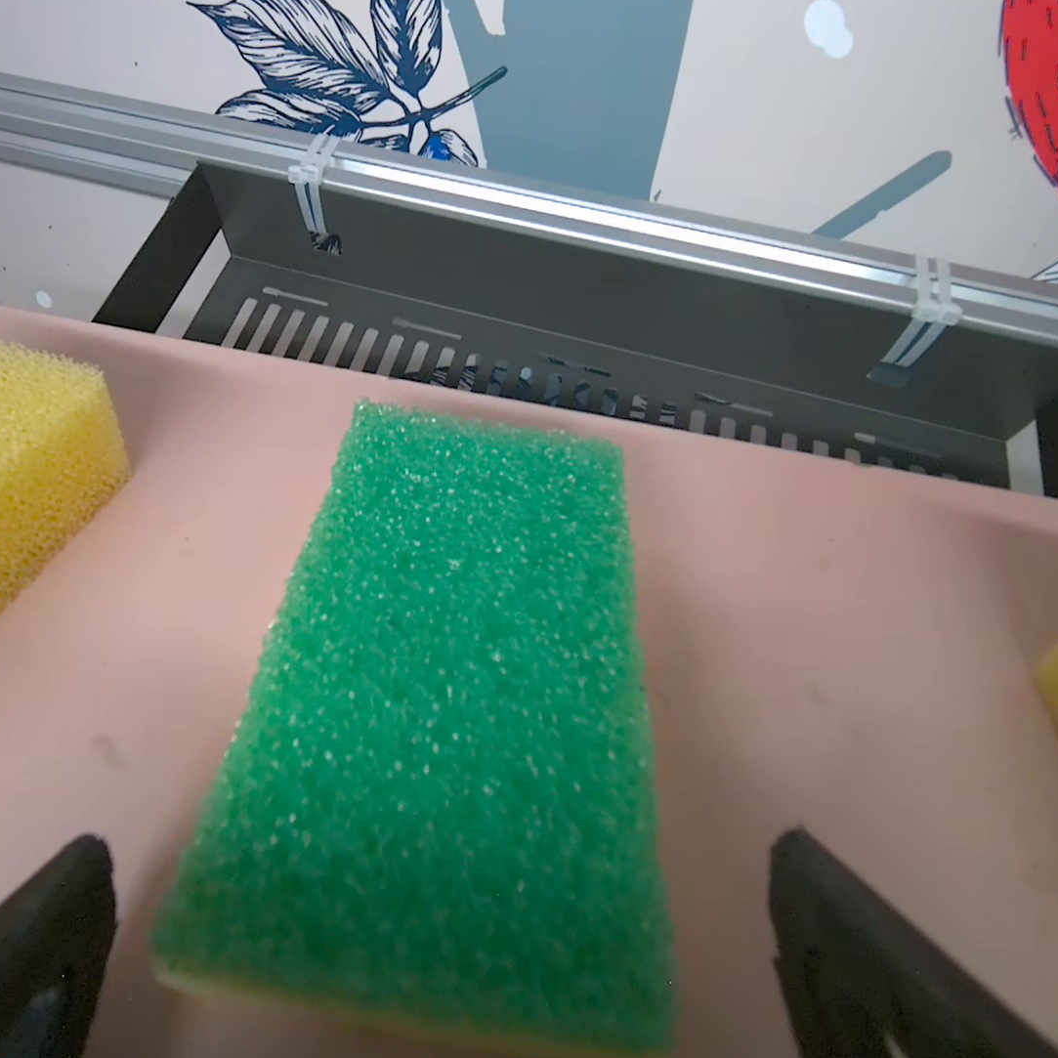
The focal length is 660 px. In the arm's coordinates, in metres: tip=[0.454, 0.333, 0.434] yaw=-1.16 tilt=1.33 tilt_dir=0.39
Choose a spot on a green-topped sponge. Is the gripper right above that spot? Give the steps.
Green-topped sponge: at (441, 685)
Going straight down, the gripper lands at: (435, 865)
Gap right in the picture ≈ 0.001 m
Gap up in the picture ≈ 0.025 m
Picture right, in the arm's axes = (cos(yaw), sin(yaw)) = (cos(-1.16), sin(-1.16)) = (0.399, -0.917)
Picture up, in the arm's axes = (-sin(yaw), cos(yaw)) = (0.917, 0.399)
Move = gap right × picture right + gap up × picture up = 0.001 × (0.399, -0.917) + 0.025 × (0.917, 0.399) = (0.023, 0.009) m
Target = tip + move = (0.454, 0.333) + (0.023, 0.009) = (0.477, 0.342) m
Length of the move = √(0.023² + 0.009²) = 0.025 m
Lined up (within 0.02 m)? 0.025 ≥ 0.02, so no
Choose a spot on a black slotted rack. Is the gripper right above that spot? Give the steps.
Black slotted rack: at (623, 359)
Going straight down, the gripper lands at: (435, 865)
Gap right in the picture ≈ 0.101 m
Gap up in the picture ≈ 0.248 m
Picture right, in the arm's axes = (cos(yaw), sin(yaw)) = (cos(-1.16), sin(-1.16)) = (0.399, -0.917)
Picture up, in the arm's axes = (-sin(yaw), cos(yaw)) = (0.917, 0.399)
Move = gap right × picture right + gap up × picture up = 0.101 × (0.399, -0.917) + 0.248 × (0.917, 0.399) = (0.268, 0.006) m
Target = tip + move = (0.454, 0.333) + (0.268, 0.006) = (0.722, 0.339) m
Length of the move = √(0.268² + 0.006²) = 0.268 m
Lined up (within 0.02 m)? 0.268 ≥ 0.02, so no
